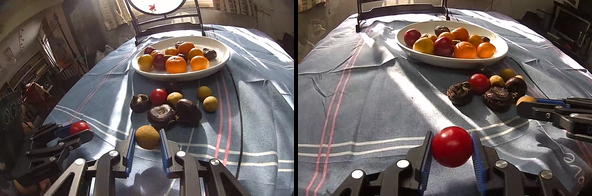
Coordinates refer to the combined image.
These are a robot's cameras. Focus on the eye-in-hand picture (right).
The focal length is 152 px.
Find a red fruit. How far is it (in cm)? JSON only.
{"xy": [451, 146], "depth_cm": 9.7}
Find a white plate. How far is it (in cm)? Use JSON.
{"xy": [498, 57], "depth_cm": 26.2}
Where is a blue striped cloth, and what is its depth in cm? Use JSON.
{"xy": [359, 94], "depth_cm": 20.1}
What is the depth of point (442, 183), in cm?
11.7
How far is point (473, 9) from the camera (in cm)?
117.9
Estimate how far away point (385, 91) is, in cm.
21.2
